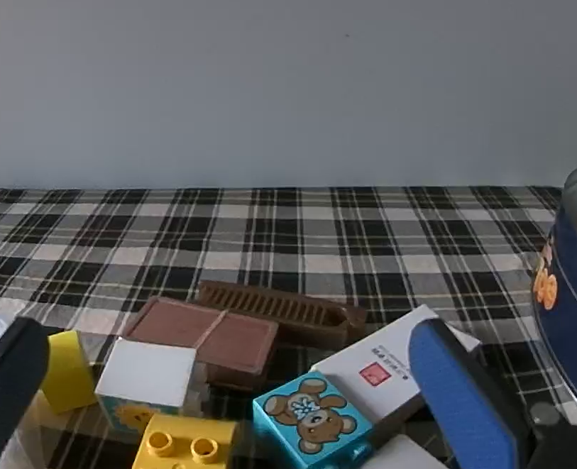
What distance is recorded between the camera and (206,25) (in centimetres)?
32.8

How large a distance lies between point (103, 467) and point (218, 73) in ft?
1.008

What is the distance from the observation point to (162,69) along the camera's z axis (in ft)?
1.135

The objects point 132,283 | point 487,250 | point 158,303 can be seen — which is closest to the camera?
point 158,303

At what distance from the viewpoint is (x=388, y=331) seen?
8.09 inches

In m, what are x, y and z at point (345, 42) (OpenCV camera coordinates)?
(0.052, -0.158, 0.337)

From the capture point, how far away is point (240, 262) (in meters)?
0.299

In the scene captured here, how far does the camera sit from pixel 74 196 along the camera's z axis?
1.266 ft

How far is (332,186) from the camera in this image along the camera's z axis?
0.403 m

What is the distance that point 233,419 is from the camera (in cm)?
19.0

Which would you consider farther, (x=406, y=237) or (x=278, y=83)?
(x=278, y=83)

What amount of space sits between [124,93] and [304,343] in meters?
0.271

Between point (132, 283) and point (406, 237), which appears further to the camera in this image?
point (406, 237)

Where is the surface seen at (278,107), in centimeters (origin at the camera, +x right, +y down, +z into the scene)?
(-0.7, -10.9, 36.6)

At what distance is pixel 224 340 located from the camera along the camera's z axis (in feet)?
0.691

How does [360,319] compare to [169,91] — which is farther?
[169,91]

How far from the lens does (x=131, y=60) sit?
1.115ft

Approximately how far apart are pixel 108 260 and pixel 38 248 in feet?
0.220

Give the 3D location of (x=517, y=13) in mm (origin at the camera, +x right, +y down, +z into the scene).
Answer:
(215, -191, 319)

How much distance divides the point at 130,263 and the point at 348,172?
211 millimetres

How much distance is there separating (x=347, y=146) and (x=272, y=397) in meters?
0.268

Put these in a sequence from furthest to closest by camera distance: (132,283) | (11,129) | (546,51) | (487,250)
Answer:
(11,129) → (546,51) → (487,250) → (132,283)

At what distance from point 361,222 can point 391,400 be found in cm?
19.4
